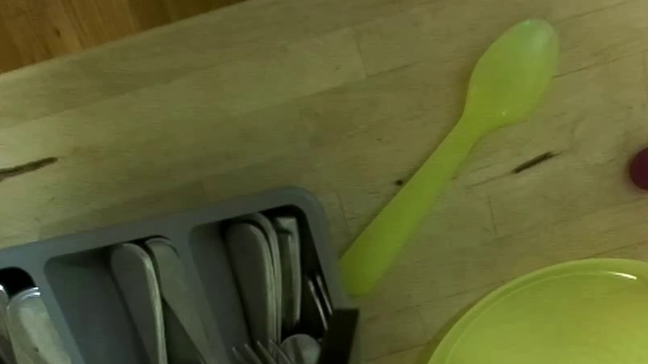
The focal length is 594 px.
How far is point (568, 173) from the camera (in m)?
0.295
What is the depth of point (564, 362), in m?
0.330
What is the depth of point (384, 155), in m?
0.286
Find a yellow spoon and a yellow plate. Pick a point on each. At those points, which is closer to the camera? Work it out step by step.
Yellow spoon: at (440, 169), depth ≈ 28.9 cm
Yellow plate: at (562, 363), depth ≈ 33.1 cm
Compare the depths: 28.9 < 33.1
Closer: yellow spoon
